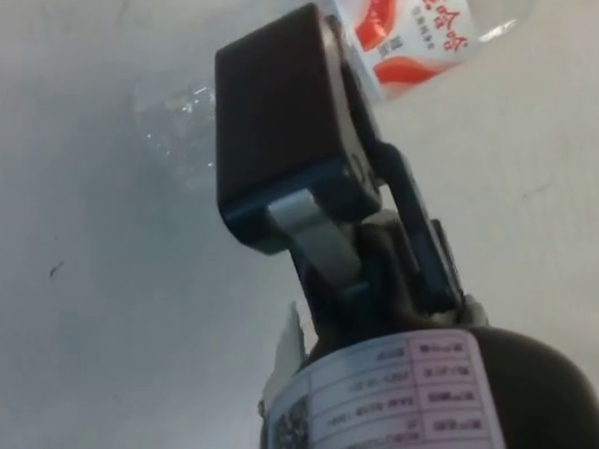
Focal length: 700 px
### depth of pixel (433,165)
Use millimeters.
420 millimeters

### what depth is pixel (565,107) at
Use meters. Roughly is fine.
0.40 meters

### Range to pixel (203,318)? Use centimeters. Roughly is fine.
48 centimeters

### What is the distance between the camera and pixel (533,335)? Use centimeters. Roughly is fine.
52 centimeters

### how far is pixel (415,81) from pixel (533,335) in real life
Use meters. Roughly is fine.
0.27 meters

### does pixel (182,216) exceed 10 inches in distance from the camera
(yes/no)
Yes

